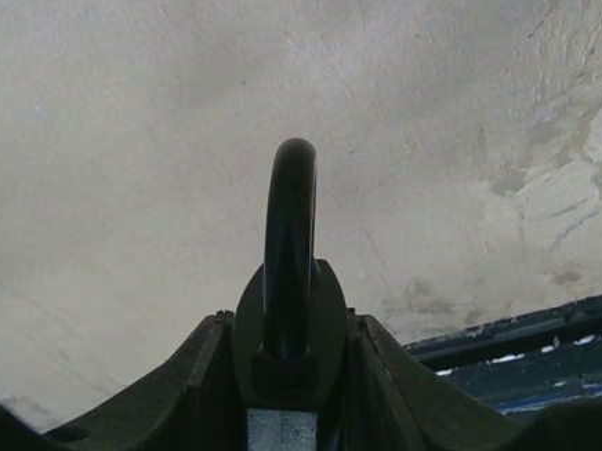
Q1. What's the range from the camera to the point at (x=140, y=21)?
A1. 20.1 cm

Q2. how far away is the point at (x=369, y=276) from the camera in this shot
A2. 31.0 cm

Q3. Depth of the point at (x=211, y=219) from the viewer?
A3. 28.3 cm

